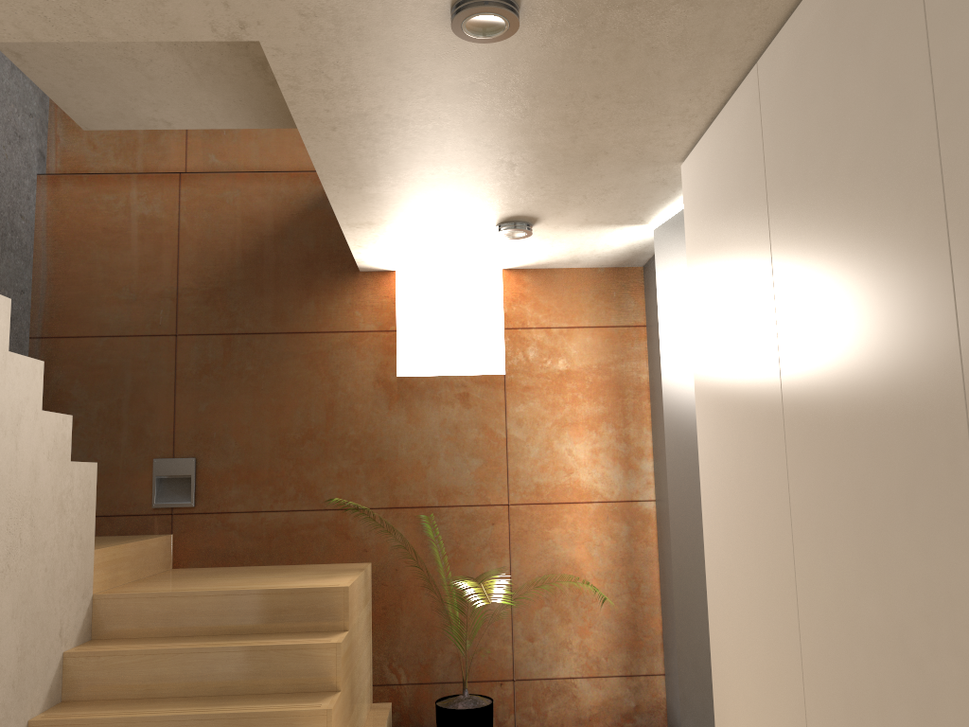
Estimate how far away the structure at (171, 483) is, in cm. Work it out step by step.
Endpoints: (174, 458), (174, 507)
True span ≈ 26.6 cm
Span in pixels = 507 - 458 = 49 px
Focal length ≈ 840 px
Distance = focal length × true span / span in pixels = 840 × 26.6 / 49 = 456.0 cm
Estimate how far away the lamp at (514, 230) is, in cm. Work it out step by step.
Endpoints: (498, 231), (532, 229)
True span ≈ 15.9 cm
Span in pixels = √((532 - 498)² + (231 - 229)²) = 34 px
Distance = focal length × true span / span in pixels = 840 × 15.9 / 34 = 392.8 cm
